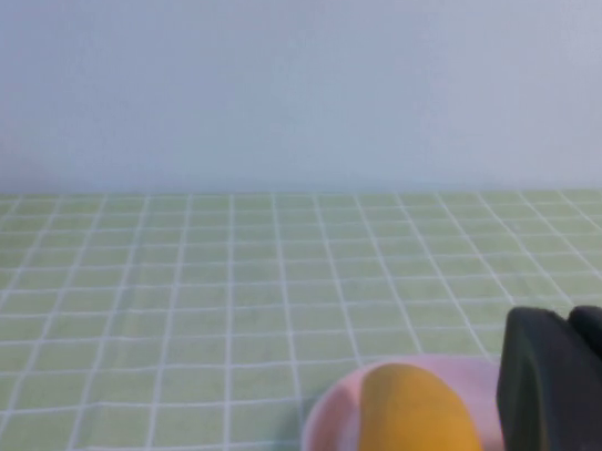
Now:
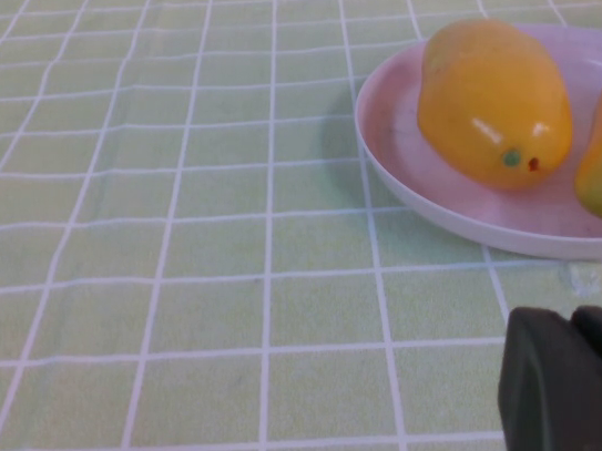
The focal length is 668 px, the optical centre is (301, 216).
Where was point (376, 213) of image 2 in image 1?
out of view
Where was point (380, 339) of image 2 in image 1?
out of view
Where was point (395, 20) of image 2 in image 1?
[335, 334]
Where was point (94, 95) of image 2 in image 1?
[60, 412]
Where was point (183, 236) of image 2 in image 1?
out of view
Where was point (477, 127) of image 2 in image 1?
out of view
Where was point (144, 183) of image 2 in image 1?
out of view
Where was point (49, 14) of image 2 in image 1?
[21, 318]
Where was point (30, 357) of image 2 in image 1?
out of view
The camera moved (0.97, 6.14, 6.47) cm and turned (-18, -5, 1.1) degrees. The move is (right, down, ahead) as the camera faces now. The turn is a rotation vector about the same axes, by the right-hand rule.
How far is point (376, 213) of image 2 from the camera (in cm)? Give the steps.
Same point in image 1: out of view, so can't triangulate
Estimated depth ≈ 32.3 cm
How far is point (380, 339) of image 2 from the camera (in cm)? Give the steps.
Same point in image 1: out of view, so can't triangulate
Estimated depth ≈ 26.8 cm
